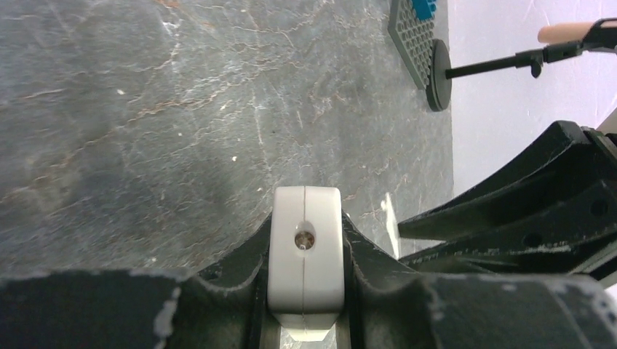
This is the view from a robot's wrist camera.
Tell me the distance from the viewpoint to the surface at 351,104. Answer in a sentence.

The surface at 351,104 has a depth from the camera of 28.2 centimetres.

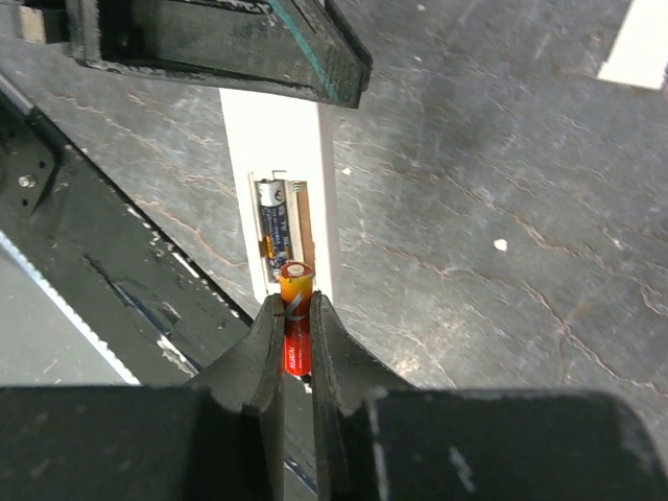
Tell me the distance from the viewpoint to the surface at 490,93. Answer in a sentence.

The surface at 490,93 has a depth from the camera of 24.4 centimetres.

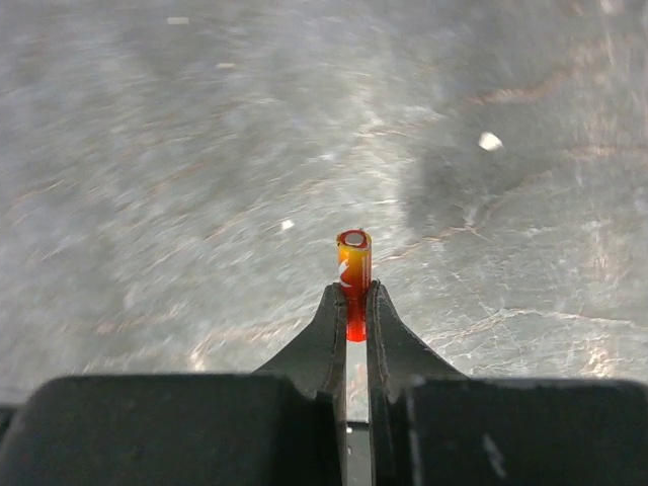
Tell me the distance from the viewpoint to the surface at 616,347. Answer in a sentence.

The surface at 616,347 has a depth from the camera of 17.5 centimetres.

